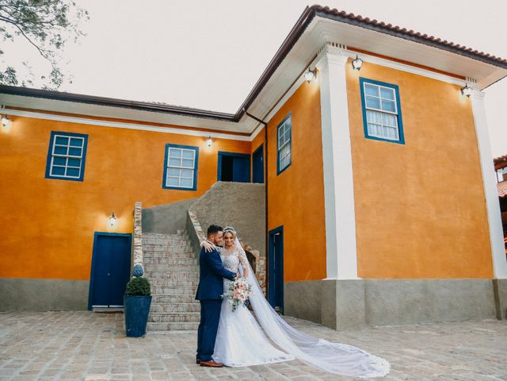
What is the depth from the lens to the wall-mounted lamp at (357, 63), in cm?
872.7
